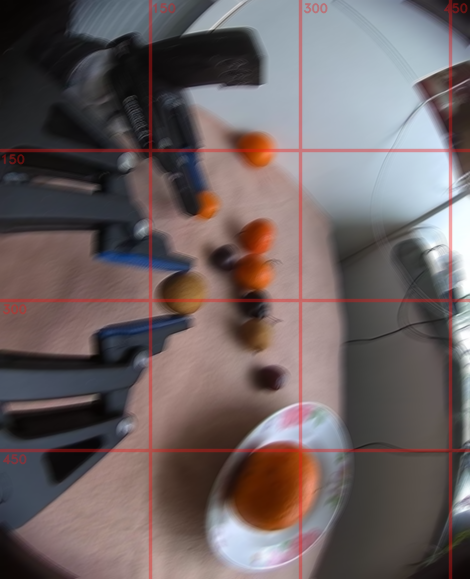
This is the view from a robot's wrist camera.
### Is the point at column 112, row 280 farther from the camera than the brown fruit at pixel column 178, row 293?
yep

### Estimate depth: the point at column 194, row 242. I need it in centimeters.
20.4 centimetres

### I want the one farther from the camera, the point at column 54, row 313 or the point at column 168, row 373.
the point at column 168, row 373

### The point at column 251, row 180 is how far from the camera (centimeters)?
33.9 centimetres

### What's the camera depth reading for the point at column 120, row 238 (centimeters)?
7.0 centimetres

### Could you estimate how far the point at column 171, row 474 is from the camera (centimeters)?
10.8 centimetres

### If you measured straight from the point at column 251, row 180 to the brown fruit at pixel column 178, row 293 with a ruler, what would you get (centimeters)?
29.7 centimetres

